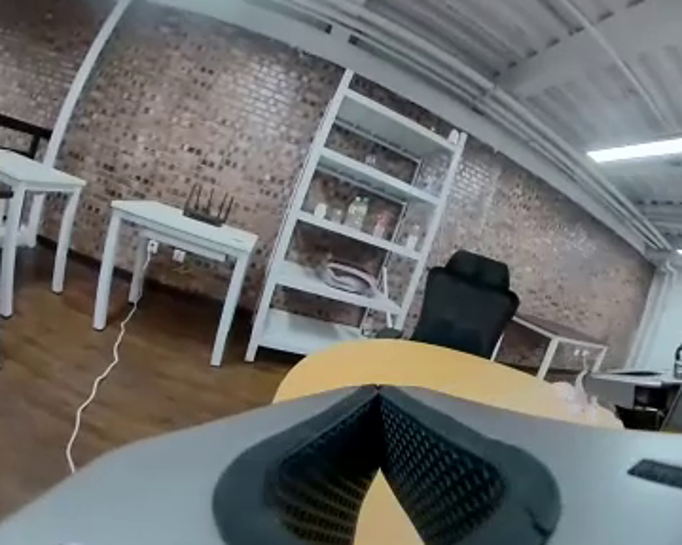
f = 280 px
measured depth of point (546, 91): 2.2 m
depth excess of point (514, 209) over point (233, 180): 0.6 m
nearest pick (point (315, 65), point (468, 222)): Point (315, 65)
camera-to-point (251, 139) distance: 2.6 m
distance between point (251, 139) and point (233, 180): 0.4 m
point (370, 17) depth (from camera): 1.9 m
